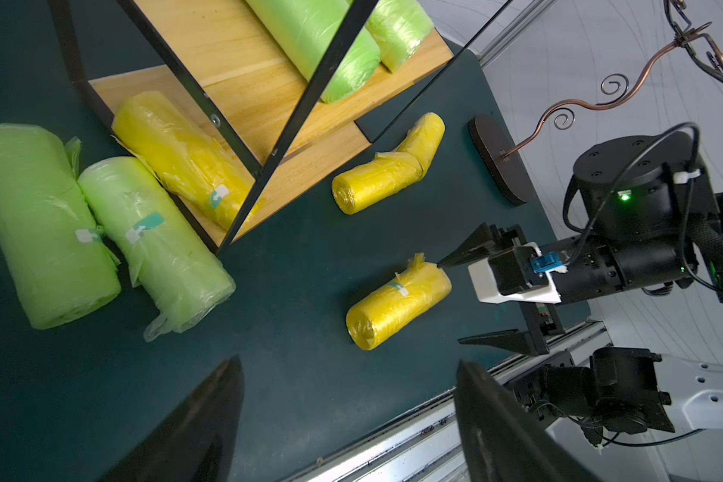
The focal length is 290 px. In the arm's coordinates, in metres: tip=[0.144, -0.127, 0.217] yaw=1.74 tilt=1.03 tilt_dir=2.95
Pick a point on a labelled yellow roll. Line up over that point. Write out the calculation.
Labelled yellow roll: at (419, 286)
Going straight down, the gripper lands at: (231, 373)
Gap right in the image ~ 0.194 m
Gap up in the image ~ 0.085 m
Image right, in the arm's axes = (cos(yaw), sin(yaw)) = (cos(1.74), sin(1.74)) = (-0.168, 0.986)
Image up, in the arm's axes = (-sin(yaw), cos(yaw)) = (-0.986, -0.168)
Move = gap right * image right + gap up * image up = 0.194 * (-0.168, 0.986) + 0.085 * (-0.986, -0.168) = (-0.116, 0.177) m
Target = tip + move = (0.144, -0.127) + (-0.116, 0.177) = (0.028, 0.050) m
Length of the move = sqrt((-0.116)**2 + 0.177**2) = 0.212 m
Already lined up (within 0.02 m)? 0.212 >= 0.02, so no
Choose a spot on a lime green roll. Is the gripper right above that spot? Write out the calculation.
Lime green roll: at (23, 172)
Going straight down, the gripper lands at: (231, 373)
Gap right in the image ~ -0.165 m
Gap up in the image ~ 0.116 m
Image right, in the arm's axes = (cos(yaw), sin(yaw)) = (cos(1.74), sin(1.74)) = (-0.168, 0.986)
Image up, in the arm's axes = (-sin(yaw), cos(yaw)) = (-0.986, -0.168)
Move = gap right * image right + gap up * image up = -0.165 * (-0.168, 0.986) + 0.116 * (-0.986, -0.168) = (-0.087, -0.182) m
Target = tip + move = (0.144, -0.127) + (-0.087, -0.182) = (0.057, -0.309) m
Length of the move = sqrt((-0.087)**2 + (-0.182)**2) = 0.202 m
Lined up (within 0.02 m)? 0.202 >= 0.02, so no
